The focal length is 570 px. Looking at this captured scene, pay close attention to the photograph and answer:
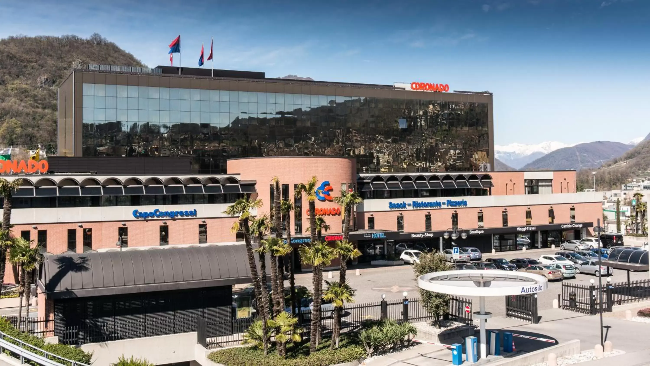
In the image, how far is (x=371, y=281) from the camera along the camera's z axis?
5256 cm

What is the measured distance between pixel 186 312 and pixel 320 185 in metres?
27.7

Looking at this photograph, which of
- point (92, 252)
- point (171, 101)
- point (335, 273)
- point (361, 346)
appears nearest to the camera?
point (361, 346)

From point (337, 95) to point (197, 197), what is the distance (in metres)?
26.6

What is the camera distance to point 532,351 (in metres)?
28.1

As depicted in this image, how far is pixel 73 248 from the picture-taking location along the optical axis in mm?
52812

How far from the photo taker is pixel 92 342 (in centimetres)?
2903

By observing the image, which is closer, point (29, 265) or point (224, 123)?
point (29, 265)

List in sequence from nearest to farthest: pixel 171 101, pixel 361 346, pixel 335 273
1. pixel 361 346
2. pixel 335 273
3. pixel 171 101

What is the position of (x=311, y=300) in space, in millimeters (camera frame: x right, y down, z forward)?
(-842, 7510, 36719)

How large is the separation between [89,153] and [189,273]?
128ft

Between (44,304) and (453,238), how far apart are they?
33502mm

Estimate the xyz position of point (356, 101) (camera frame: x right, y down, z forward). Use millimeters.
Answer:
(4304, -11032, 77500)

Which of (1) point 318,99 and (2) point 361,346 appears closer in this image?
(2) point 361,346

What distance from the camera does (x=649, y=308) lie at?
1494 inches

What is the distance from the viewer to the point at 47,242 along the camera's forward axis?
2031 inches

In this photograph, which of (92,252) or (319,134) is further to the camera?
(319,134)

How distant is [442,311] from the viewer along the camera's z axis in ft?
106

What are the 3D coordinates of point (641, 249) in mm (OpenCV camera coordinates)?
(23997, 5029, 43281)

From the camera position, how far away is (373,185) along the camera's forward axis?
6800cm

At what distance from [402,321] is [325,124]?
45.4m

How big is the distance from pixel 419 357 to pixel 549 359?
600 cm

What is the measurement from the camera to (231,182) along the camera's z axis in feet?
198
